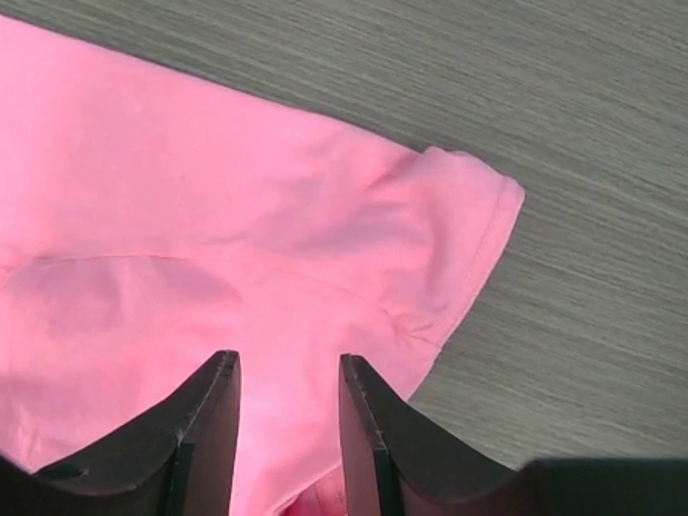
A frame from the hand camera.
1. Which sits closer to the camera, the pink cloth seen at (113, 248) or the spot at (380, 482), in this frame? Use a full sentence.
Weighing the pink cloth seen at (113, 248) against the spot at (380, 482) for camera distance, the nearer is the spot at (380, 482).
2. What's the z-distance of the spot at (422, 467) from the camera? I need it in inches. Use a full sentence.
From the viewpoint of this photo, the spot at (422, 467) is 3.1 inches away.
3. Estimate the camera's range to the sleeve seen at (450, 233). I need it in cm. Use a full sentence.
In this image, the depth of the sleeve seen at (450, 233) is roughly 28.2 centimeters.
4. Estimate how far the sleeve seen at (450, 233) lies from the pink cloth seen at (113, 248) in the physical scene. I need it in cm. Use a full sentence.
The 3D distance between the pink cloth seen at (113, 248) and the sleeve seen at (450, 233) comes to 16.3 centimeters.
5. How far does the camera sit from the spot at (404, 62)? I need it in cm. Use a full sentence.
The camera is separated from the spot at (404, 62) by 32.1 centimeters.
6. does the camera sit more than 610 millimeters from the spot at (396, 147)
no
